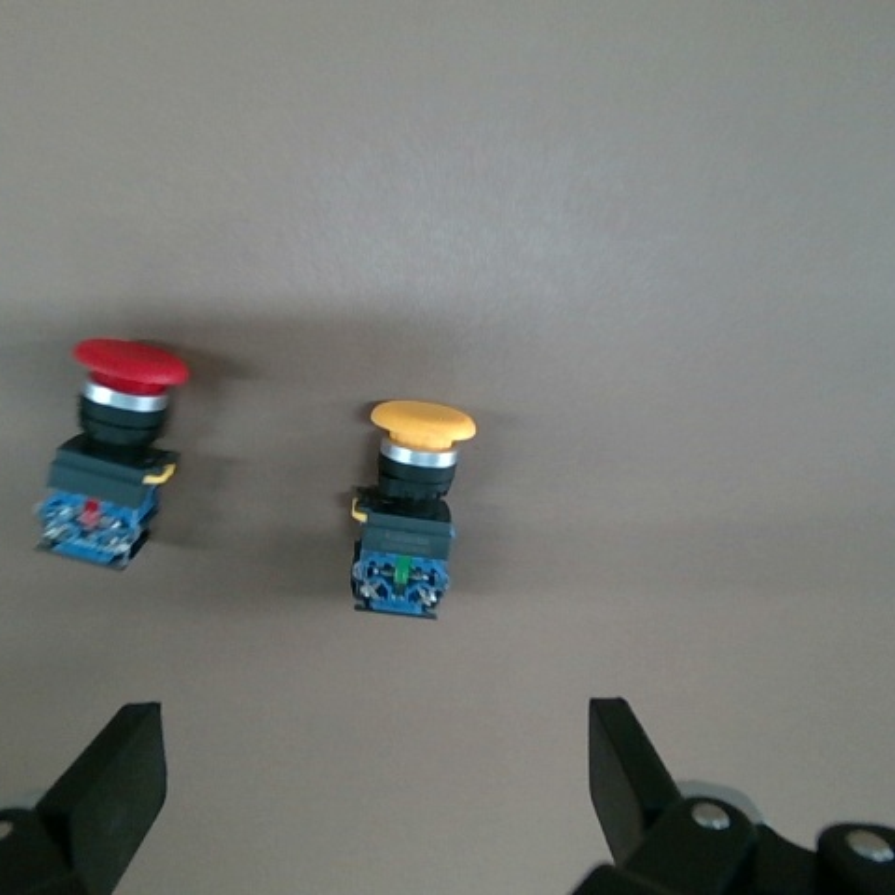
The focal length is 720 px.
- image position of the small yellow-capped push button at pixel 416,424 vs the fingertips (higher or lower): higher
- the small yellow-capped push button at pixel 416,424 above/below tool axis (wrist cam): 2 inches up
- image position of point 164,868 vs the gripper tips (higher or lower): lower
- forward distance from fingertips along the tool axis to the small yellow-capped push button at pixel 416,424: 4 inches
